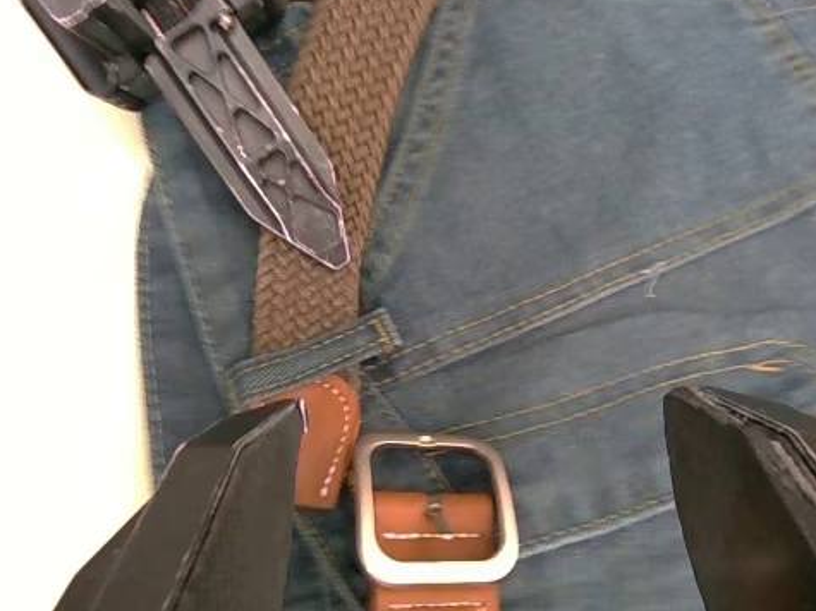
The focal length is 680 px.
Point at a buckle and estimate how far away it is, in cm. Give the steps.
Position in the image: (385, 570)
Edge pixels: (357, 510), (515, 506)
Size in pixels = sqrt((515 - 357)^2 + (510 - 506)^2) = 158 px
Physical size: about 3.6 cm
Depth = focal length * physical size / size in pixels = 680 * 3.6 / 158 = 15.5 cm
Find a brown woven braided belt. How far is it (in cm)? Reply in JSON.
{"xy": [378, 0], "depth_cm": 21.3}
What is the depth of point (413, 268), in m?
0.208
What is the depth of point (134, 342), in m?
0.202
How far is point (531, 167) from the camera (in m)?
0.224
